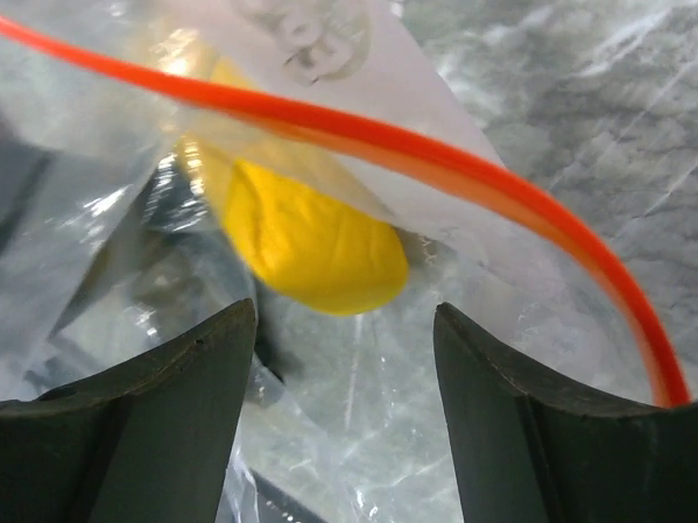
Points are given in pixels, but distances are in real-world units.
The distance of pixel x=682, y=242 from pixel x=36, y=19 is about 0.303 m.
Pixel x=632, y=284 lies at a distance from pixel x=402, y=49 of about 0.099 m.
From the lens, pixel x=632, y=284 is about 0.135 m away.
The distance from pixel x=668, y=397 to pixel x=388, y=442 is 0.134 m.
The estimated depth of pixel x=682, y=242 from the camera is 0.124 m.
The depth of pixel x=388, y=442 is 0.235 m.
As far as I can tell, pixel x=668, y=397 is 0.140 m from the camera.
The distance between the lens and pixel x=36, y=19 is 0.236 m.
